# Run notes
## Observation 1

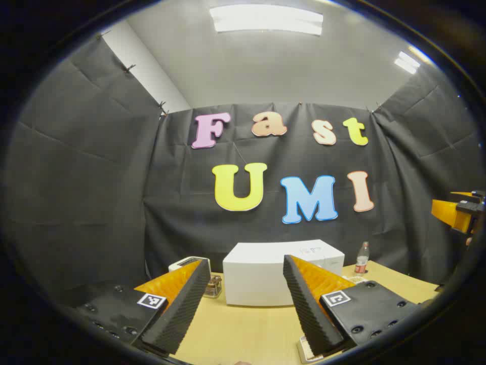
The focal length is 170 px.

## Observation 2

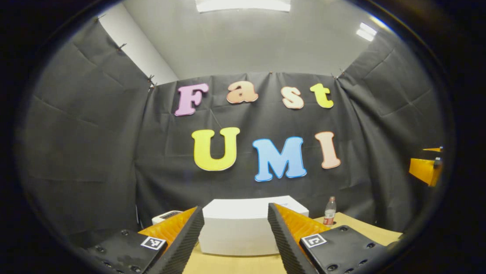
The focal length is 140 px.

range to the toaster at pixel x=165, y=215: 22.5 inches.
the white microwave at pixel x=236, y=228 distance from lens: 16.3 inches.
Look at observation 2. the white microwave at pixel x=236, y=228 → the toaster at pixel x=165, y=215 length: 17.3 inches.
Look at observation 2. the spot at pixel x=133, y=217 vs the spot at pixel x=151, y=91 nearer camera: The spot at pixel x=133, y=217.
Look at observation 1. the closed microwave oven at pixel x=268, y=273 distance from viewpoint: 18.6 inches.
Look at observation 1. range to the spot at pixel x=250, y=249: 25.8 inches.
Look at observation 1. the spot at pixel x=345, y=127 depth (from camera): 42.7 inches.
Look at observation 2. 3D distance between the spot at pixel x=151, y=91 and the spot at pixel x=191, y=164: 38.1 inches.
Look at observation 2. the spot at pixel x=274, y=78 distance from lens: 47.6 inches.
